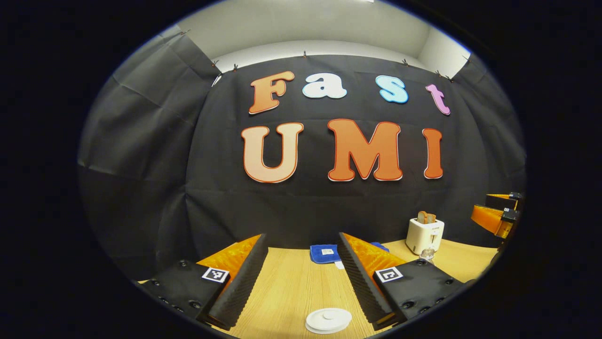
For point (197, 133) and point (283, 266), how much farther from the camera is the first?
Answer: With point (283, 266) set to zero depth, point (197, 133) sits at 16 cm.
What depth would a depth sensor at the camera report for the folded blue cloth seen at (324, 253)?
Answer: The camera sees the folded blue cloth seen at (324, 253) at a depth of 57 cm.
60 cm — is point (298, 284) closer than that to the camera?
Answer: Yes.
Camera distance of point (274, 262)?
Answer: From the lens, point (274, 262) is about 51 cm away.
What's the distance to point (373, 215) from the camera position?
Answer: The depth at point (373, 215) is 60 cm.
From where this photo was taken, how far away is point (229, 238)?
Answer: Measured from the camera, point (229, 238) is 66 cm away.
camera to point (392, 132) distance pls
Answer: In camera coordinates, point (392, 132) has a depth of 58 cm.
